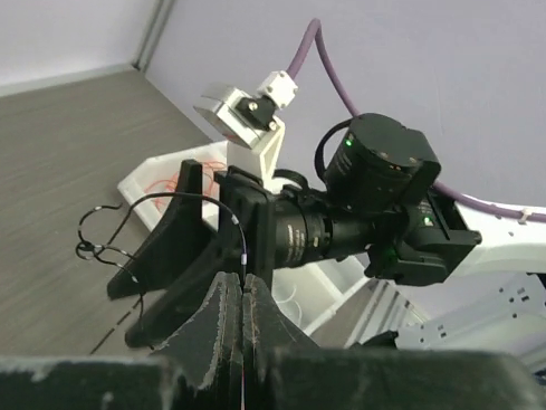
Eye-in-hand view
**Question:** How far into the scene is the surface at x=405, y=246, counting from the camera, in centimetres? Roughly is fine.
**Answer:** 35 centimetres

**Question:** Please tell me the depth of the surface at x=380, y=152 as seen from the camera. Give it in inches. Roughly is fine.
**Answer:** 12 inches

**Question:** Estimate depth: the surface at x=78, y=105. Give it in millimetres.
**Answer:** 795 millimetres

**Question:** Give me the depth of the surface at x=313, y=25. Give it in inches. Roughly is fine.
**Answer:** 12 inches

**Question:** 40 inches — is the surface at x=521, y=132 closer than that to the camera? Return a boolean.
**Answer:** True

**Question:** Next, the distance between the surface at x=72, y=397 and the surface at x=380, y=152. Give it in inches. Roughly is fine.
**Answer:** 11 inches

